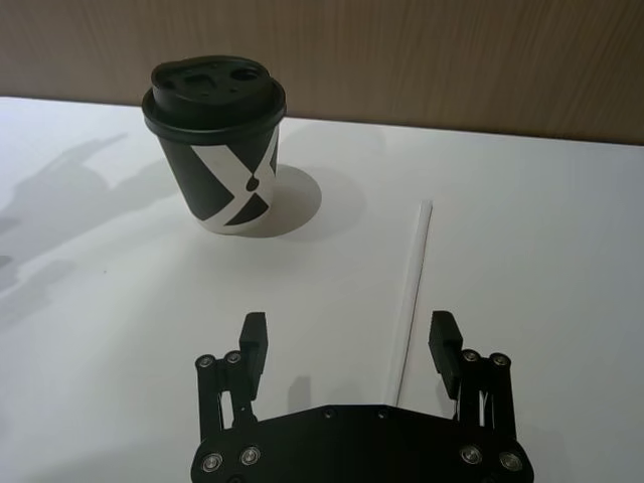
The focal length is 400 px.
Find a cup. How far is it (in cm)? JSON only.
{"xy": [213, 110], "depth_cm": 22.5}
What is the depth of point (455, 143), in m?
0.403
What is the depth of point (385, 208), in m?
0.333
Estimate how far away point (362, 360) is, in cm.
23.5
